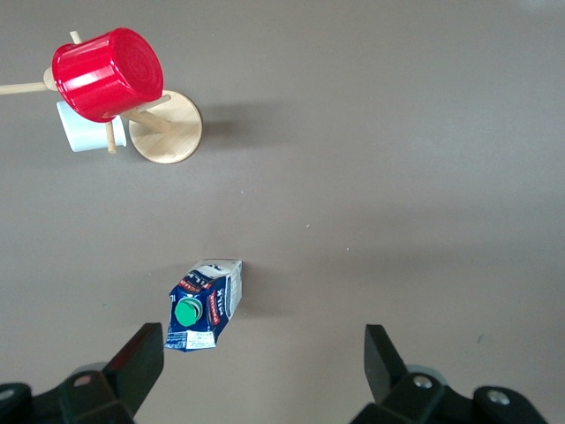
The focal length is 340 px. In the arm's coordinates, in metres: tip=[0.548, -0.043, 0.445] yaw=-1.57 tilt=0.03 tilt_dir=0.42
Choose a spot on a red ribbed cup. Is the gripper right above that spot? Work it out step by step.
Red ribbed cup: at (108, 72)
Where the gripper would land: (283, 235)
Error right in the image ≈ -0.143 m
Error up in the image ≈ 0.182 m
Image right, in the arm's axes = (cos(yaw), sin(yaw)) = (cos(-1.57), sin(-1.57)) = (0.001, -1.000)
Image up, in the arm's axes = (-sin(yaw), cos(yaw)) = (1.000, 0.001)
Move = error right * image right + error up * image up = -0.143 * (0.001, -1.000) + 0.182 * (1.000, 0.001) = (0.182, 0.143) m
New position = tip + move = (0.548, -0.043) + (0.182, 0.143) = (0.730, 0.100) m
Length of the move = sqrt(0.182^2 + 0.143^2) = 0.231 m
Lined up (within 0.02 m)? 0.231 >= 0.02, so no
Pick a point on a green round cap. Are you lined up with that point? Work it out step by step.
Green round cap: at (185, 313)
Where the gripper would land: (283, 235)
Error right in the image ≈ -0.120 m
Error up in the image ≈ -0.073 m
Image right, in the arm's axes = (cos(yaw), sin(yaw)) = (cos(-1.57), sin(-1.57)) = (0.001, -1.000)
Image up, in the arm's axes = (-sin(yaw), cos(yaw)) = (1.000, 0.001)
Move = error right * image right + error up * image up = -0.120 * (0.001, -1.000) + (-0.073) * (1.000, 0.001) = (-0.073, 0.120) m
New position = tip + move = (0.548, -0.043) + (-0.073, 0.120) = (0.475, 0.077) m
Length of the move = sqrt((-0.073)^2 + 0.120^2) = 0.140 m
Lined up (within 0.02 m)? 0.140 >= 0.02, so no
